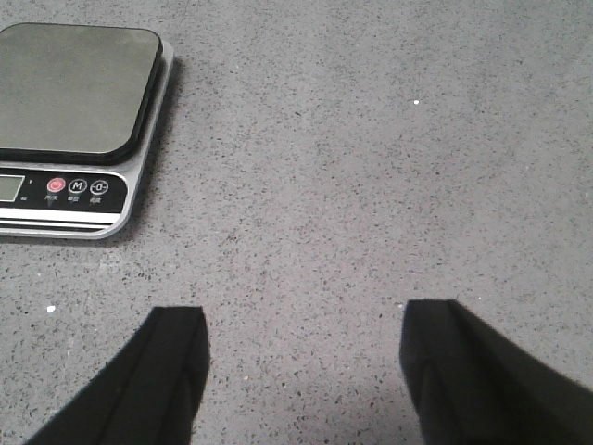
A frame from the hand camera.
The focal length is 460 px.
Q1. depth from camera for point 42,298
I need it in cm.
A1. 29.1 cm

Q2. i need the depth for point 48,117
I need it in cm.
A2. 33.0 cm

Q3. how about point 47,265, is it farther than 40 cm from the camera
Write 1 for yes and 0 for no.
A3. 0

Q4. Estimate the distance between the camera and point 529,194. I need it in cm.
A4. 35.4 cm

